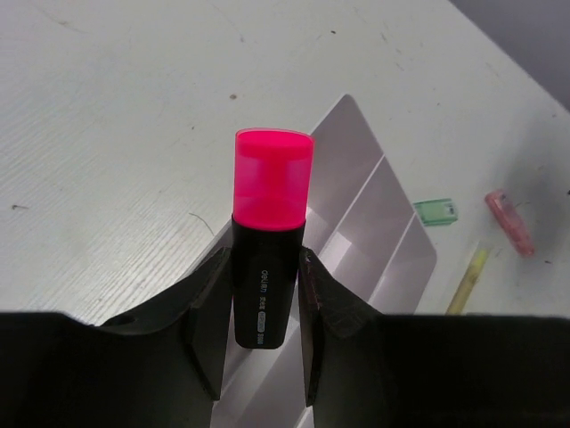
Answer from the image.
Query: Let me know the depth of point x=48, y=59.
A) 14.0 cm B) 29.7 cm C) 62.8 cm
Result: B
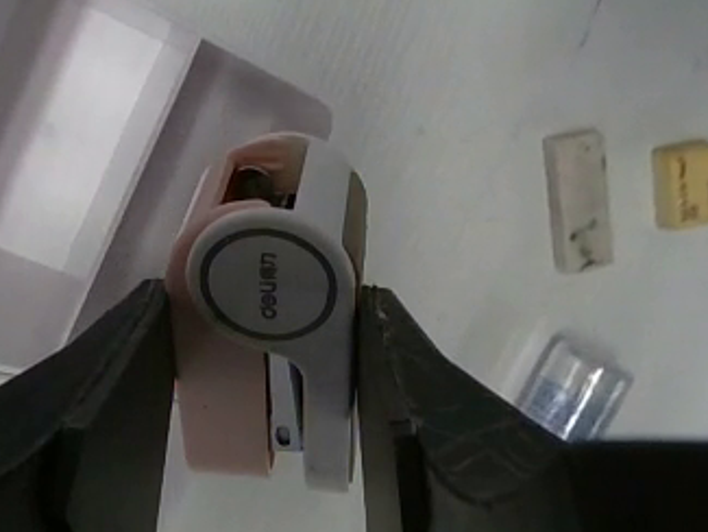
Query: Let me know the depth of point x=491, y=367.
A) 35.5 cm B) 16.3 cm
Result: A
